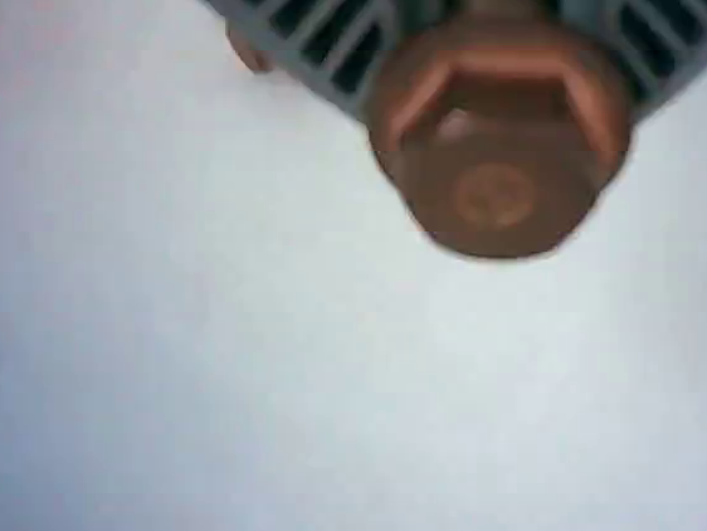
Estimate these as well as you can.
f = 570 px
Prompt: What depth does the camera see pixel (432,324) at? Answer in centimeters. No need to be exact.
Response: About 19cm

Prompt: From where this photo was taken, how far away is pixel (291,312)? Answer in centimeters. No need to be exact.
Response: About 19cm

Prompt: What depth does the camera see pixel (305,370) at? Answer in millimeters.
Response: About 198mm

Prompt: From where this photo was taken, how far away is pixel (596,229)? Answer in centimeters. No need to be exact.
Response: About 17cm

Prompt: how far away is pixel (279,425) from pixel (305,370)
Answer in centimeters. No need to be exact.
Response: About 3cm

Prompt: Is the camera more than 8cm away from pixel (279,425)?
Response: Yep

